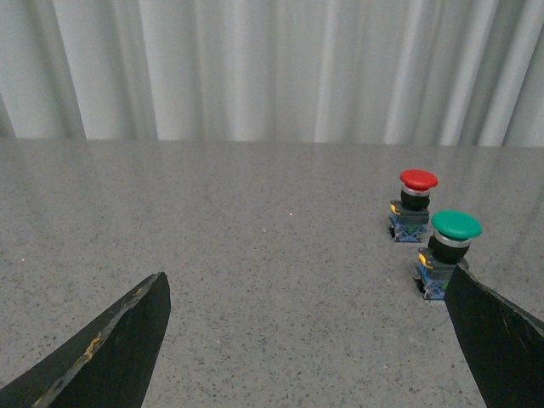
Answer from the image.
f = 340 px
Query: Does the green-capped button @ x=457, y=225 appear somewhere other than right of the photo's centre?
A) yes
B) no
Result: B
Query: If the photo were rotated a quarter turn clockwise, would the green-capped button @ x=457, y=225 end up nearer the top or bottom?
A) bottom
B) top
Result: A
